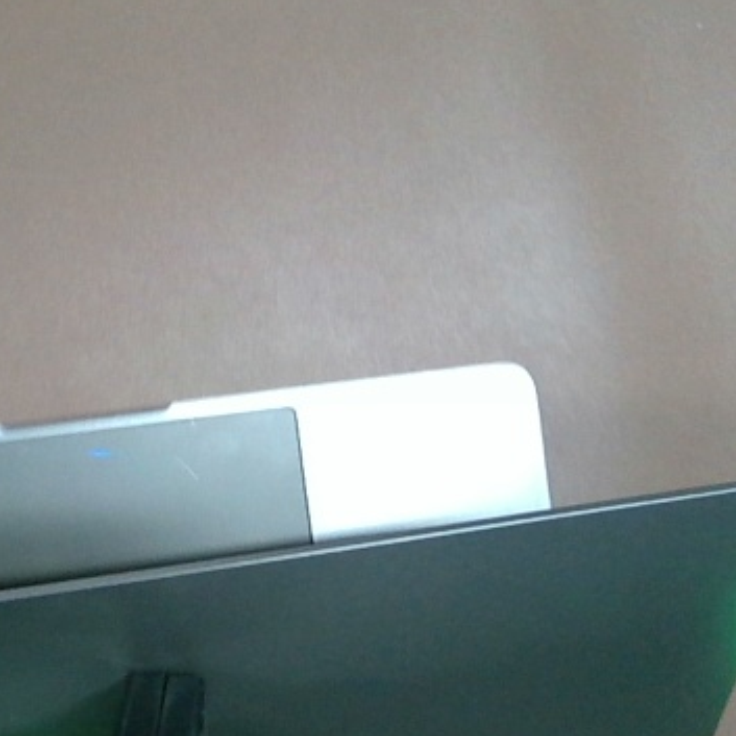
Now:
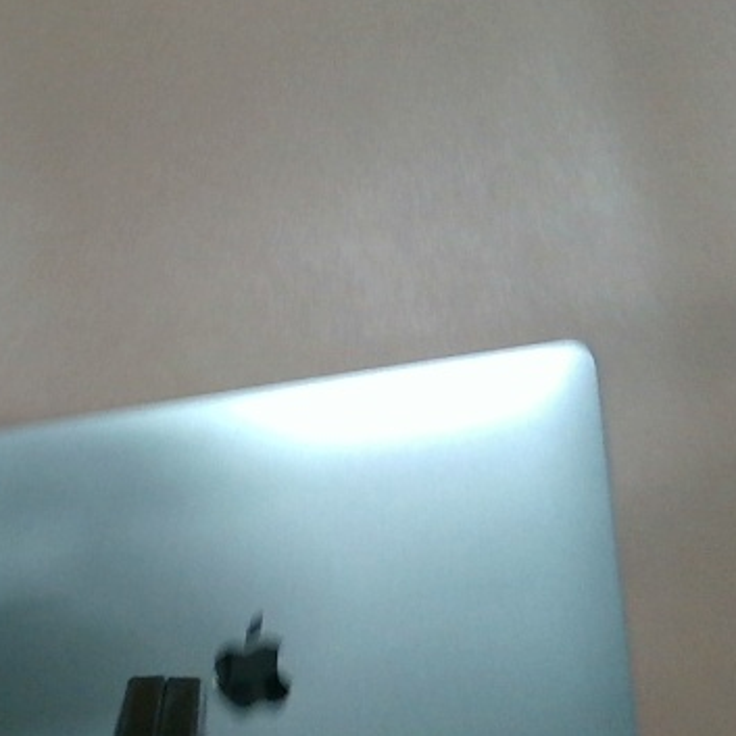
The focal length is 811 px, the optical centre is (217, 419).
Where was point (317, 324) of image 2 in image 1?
[221, 338]
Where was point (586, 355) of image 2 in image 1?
[526, 383]
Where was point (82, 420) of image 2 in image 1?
out of view
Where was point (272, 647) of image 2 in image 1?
hidden
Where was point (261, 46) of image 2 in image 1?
[163, 25]
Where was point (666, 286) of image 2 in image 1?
[609, 311]
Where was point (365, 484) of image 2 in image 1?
[276, 528]
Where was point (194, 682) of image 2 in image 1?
on the gripper
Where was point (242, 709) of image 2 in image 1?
out of view
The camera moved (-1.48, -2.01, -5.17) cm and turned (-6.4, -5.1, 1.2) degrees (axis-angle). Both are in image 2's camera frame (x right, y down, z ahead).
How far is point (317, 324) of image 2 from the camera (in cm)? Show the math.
Match in image 1: (221, 338)
Lens distortion: small
Without the rotation = (221, 338) rotated by (6.4, 5.1, -1.2) degrees = (291, 244)
Shift in y = 244 - 324 = -80 px
Pixels from centre = 244 - 419 = -175 px
Depth = (focal length · move down - pixels from centre · move ahead) / shift = (811 · (-2.01) - (-175) · (-5.17)) / (-80) = (-1630.11 - 904.75) / (-80) = -2534.86 / (-80) = 31.7 cm
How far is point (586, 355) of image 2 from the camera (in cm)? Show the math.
Match in image 1: (526, 383)
Lens distortion: small
Without the rotation = (526, 383) rotated by (6.4, 5.1, -1.2) degrees = (614, 280)
Shift in y = 280 - 355 = -75 px
Pixels from centre = 280 - 419 = -139 px
Depth = (focal length · move down - pixels from centre · move ahead) / shift = (811 · (-2.01) - (-139) · (-5.17)) / (-75) = (-1630.11 - 718.63) / (-75) = -2348.74 / (-75) = 31.3 cm
